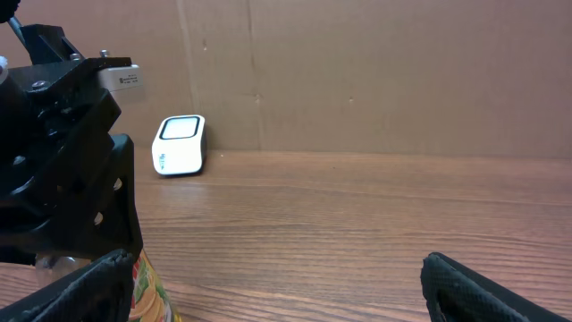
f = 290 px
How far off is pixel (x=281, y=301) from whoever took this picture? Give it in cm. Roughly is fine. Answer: 30 centimeters, roughly.
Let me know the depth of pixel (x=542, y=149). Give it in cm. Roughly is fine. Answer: Roughly 56 centimeters from the viewpoint.
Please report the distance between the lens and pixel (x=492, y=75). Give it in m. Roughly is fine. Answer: About 0.52 meters.
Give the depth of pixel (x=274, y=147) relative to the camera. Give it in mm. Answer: It's 653 millimeters away.
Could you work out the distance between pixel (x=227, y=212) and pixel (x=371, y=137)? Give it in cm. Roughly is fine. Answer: It's about 34 centimeters.
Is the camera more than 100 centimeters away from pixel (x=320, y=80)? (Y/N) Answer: N
